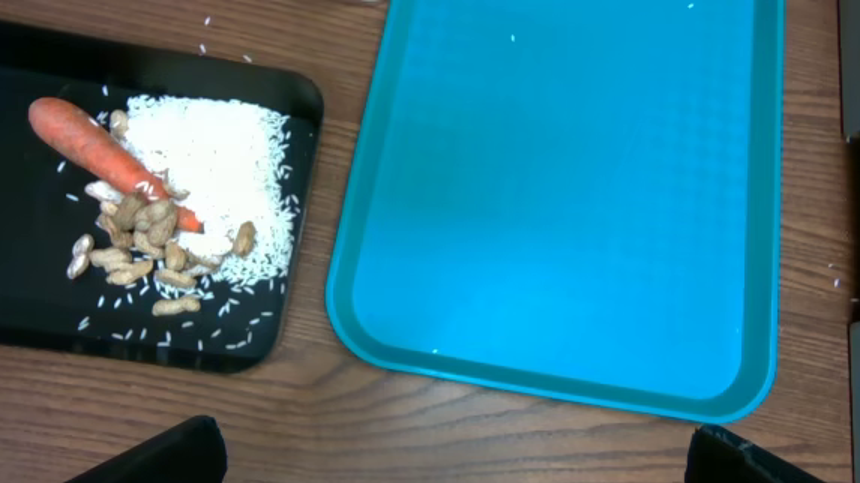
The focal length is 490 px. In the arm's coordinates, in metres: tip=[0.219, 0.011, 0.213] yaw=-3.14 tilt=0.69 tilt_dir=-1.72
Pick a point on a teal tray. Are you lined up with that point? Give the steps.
Teal tray: pixel (557, 252)
Spot straight below the gripper: (411, 399)
Offset right in the image ~ 0.097 m
Offset up in the image ~ 0.100 m
Image right, in the arm's axes = (cos(yaw), sin(yaw)) = (cos(-3.14), sin(-3.14)) = (-1.000, -0.002)
Image up, in the arm's axes = (-sin(yaw), cos(yaw)) = (0.002, -1.000)
Move = offset right * image right + offset up * image up = 0.097 * (-1.000, -0.002) + 0.100 * (0.002, -1.000) = (-0.097, -0.100) m
New position = tip + move = (0.219, 0.011) + (-0.097, -0.100) = (0.122, -0.089) m
Length of the move = sqrt((-0.097)**2 + (-0.100)**2) = 0.139 m
Lined up (within 0.02 m)? 0.139 >= 0.02, so no
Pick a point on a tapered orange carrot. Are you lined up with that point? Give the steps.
Tapered orange carrot: pixel (68, 128)
Spot straight below the gripper: (411, 399)
Offset right in the image ~ -0.212 m
Offset up in the image ~ 0.158 m
Image right, in the arm's axes = (cos(yaw), sin(yaw)) = (cos(-3.14), sin(-3.14)) = (-1.000, -0.002)
Image up, in the arm's axes = (-sin(yaw), cos(yaw)) = (0.002, -1.000)
Move = offset right * image right + offset up * image up = -0.212 * (-1.000, -0.002) + 0.158 * (0.002, -1.000) = (0.212, -0.158) m
New position = tip + move = (0.219, 0.011) + (0.212, -0.158) = (0.431, -0.147) m
Length of the move = sqrt(0.212**2 + (-0.158)**2) = 0.264 m
Lined up (within 0.02 m)? 0.264 >= 0.02, so no
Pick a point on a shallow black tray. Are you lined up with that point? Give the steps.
Shallow black tray: pixel (38, 62)
Spot straight below the gripper: (411, 399)
Offset right in the image ~ -0.247 m
Offset up in the image ~ 0.209 m
Image right, in the arm's axes = (cos(yaw), sin(yaw)) = (cos(-3.14), sin(-3.14)) = (-1.000, -0.002)
Image up, in the arm's axes = (-sin(yaw), cos(yaw)) = (0.002, -1.000)
Move = offset right * image right + offset up * image up = -0.247 * (-1.000, -0.002) + 0.209 * (0.002, -1.000) = (0.247, -0.209) m
New position = tip + move = (0.219, 0.011) + (0.247, -0.209) = (0.466, -0.198) m
Length of the move = sqrt(0.247**2 + (-0.209)**2) = 0.324 m
Lined up (within 0.02 m)? 0.324 >= 0.02, so no
